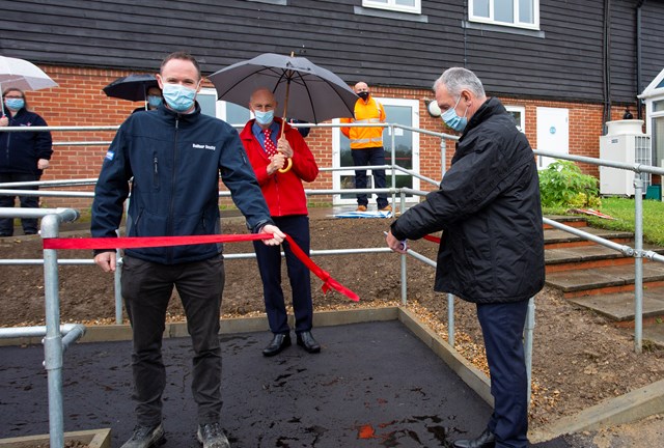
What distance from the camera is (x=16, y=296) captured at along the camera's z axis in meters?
4.42

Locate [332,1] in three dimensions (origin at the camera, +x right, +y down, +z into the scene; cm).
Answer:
(1, -411, 915)

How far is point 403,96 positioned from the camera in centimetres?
976

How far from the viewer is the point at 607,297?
426 centimetres

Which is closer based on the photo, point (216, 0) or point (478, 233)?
point (478, 233)

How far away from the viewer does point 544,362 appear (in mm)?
3281

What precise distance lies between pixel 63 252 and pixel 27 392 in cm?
231

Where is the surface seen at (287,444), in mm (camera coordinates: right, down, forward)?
(-226, 1129, 2539)

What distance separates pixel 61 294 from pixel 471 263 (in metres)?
3.78

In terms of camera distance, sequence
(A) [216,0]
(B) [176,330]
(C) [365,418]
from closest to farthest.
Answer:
(C) [365,418], (B) [176,330], (A) [216,0]

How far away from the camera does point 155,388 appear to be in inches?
97.3

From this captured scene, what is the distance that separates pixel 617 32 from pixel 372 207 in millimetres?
8487

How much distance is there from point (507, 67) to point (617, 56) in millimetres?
3353

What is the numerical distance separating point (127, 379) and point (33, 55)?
640 centimetres

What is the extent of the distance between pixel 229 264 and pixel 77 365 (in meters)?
1.82

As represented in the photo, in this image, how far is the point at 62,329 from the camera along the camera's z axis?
6.47ft

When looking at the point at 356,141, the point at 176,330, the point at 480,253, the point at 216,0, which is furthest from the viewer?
the point at 216,0

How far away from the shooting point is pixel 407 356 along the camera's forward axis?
365cm

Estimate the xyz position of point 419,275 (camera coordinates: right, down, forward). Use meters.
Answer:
(0.86, 0.50, 4.87)

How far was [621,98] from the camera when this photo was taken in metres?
12.1

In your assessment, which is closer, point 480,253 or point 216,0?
point 480,253

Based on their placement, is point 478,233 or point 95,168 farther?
point 95,168

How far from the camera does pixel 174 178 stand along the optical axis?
92.7 inches
